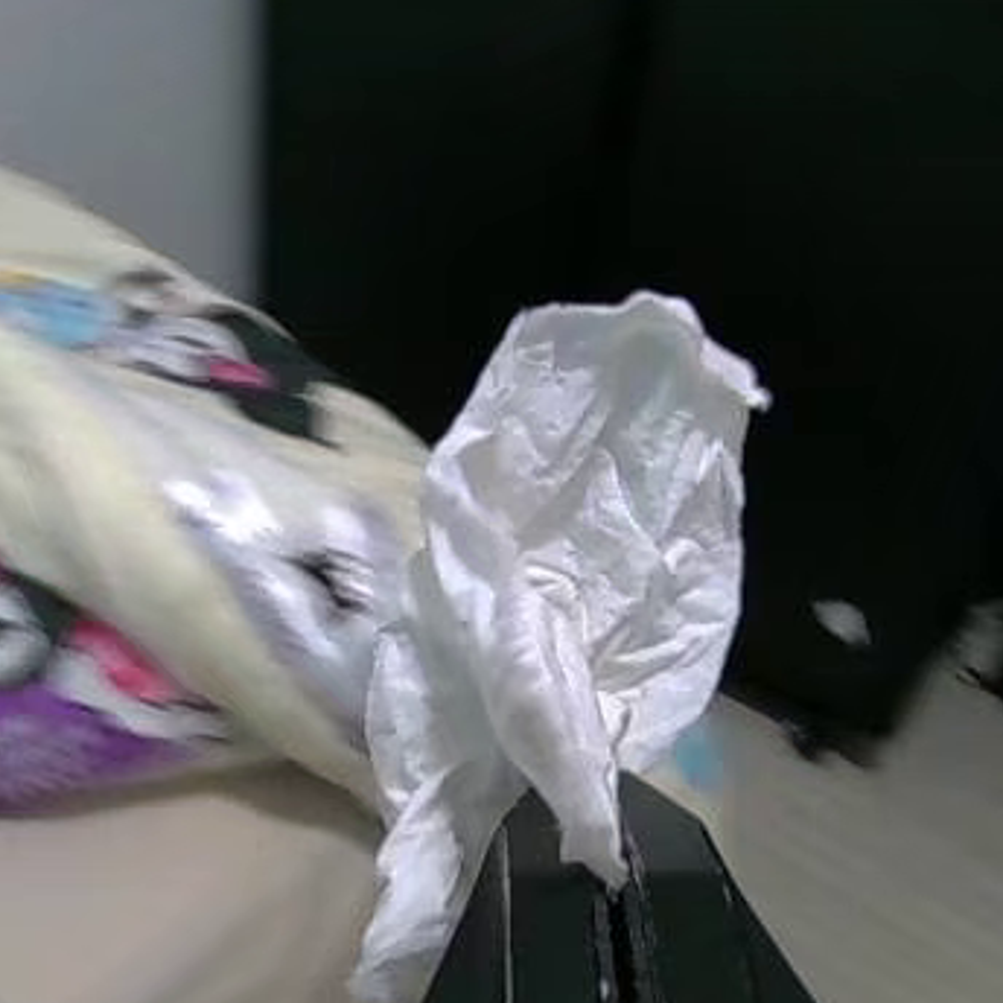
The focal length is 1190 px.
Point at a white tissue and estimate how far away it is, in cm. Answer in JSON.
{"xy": [520, 651], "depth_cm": 9.5}
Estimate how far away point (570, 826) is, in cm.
8.5
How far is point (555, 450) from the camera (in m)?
0.117
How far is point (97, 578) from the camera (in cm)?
52.5
